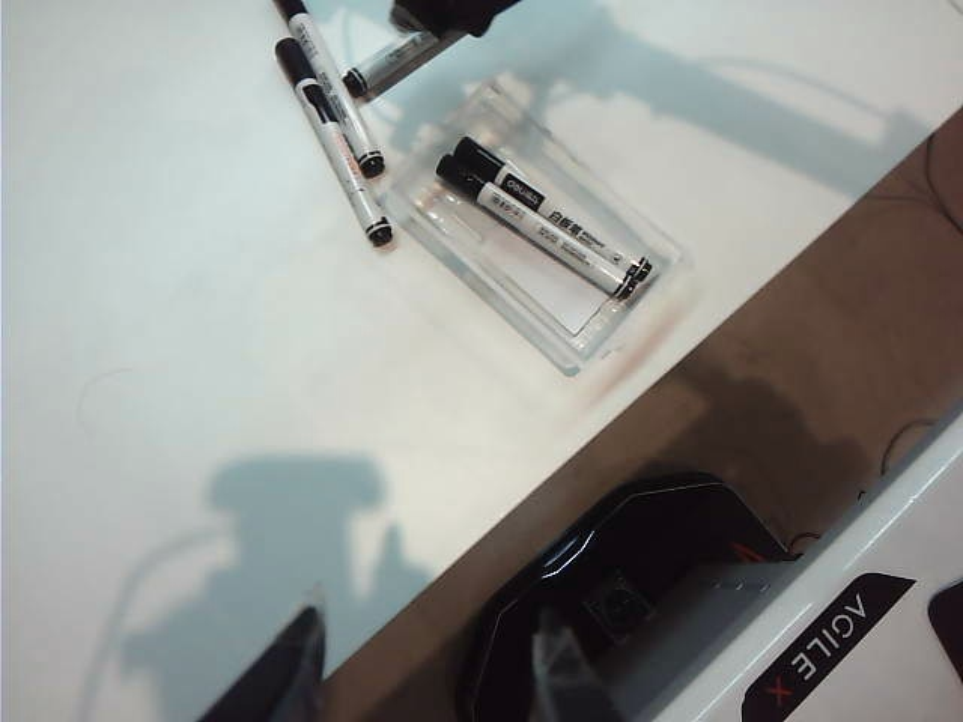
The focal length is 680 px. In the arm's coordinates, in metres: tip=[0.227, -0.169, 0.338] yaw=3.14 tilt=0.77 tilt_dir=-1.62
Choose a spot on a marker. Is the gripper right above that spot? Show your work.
Marker: pixel (289, 53)
Spot straight below the gripper: (449, 568)
Error right in the image ≈ -0.113 m
Error up in the image ≈ 0.310 m
Image right, in the arm's axes = (cos(yaw), sin(yaw)) = (cos(3.14), sin(3.14)) = (-1.000, 0.002)
Image up, in the arm's axes = (-sin(yaw), cos(yaw)) = (-0.002, -1.000)
Move = error right × image right + error up × image up = -0.113 × (-1.000, 0.002) + 0.310 × (-0.002, -1.000) = (0.112, -0.310) m
Target = tip + move = (0.227, -0.169) + (0.112, -0.310) = (0.339, -0.479) m
Distance to move = √(0.112² + (-0.310)²) = 0.330 m
Lined up (within 0.02 m)? 0.330 ≥ 0.02, so no
